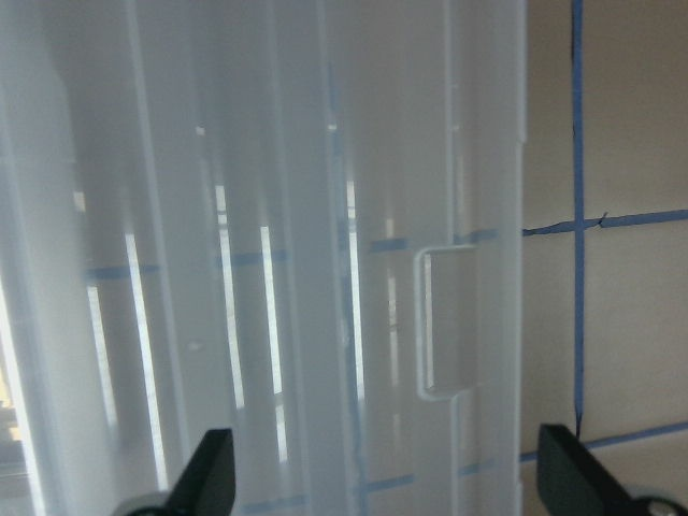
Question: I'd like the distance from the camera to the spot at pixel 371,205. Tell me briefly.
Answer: It's about 44.3cm away.

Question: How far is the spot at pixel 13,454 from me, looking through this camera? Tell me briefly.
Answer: That's 41.6cm.

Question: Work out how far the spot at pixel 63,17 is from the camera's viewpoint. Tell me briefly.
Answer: Estimated at 37.4cm.

